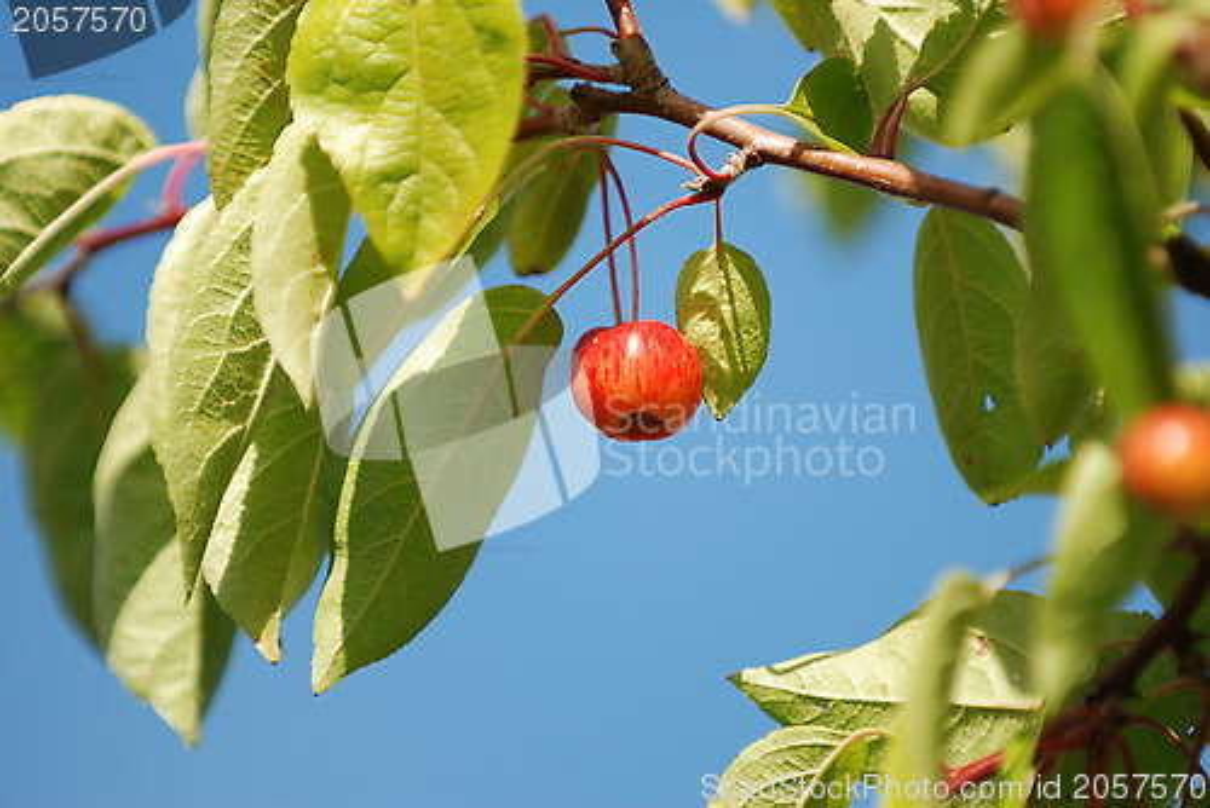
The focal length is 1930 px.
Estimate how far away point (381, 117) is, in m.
0.267
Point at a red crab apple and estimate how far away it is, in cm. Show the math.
Location: (637, 381)
Endpoints: (572, 371), (700, 390)
Span in the image = sqrt((700 - 572)**2 + (390 - 371)**2) = 129 px
Actual span ~ 2.3 cm
Distance from the camera = focal length * actual span / span in the image = 1930 * 2.3 / 129 = 34.4 cm
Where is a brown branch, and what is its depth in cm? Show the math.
Location: (804, 156)
Endpoints: (577, 88), (1017, 214)
Span in the image = sqrt((1017 - 577)**2 + (214 - 88)**2) = 458 px
Actual span ~ 7.1 cm
Distance from the camera = focal length * actual span / span in the image = 1930 * 7.1 / 458 = 29.9 cm
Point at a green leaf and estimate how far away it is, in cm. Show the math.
Location: (214, 378)
Endpoints: (189, 591), (257, 175)
Span in the image = sqrt((257 - 189)**2 + (591 - 175)**2) = 422 px
Actual span ~ 7.0 cm
Distance from the camera = focal length * actual span / span in the image = 1930 * 7.0 / 422 = 32.0 cm
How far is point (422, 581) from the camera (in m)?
0.334
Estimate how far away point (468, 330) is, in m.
0.347
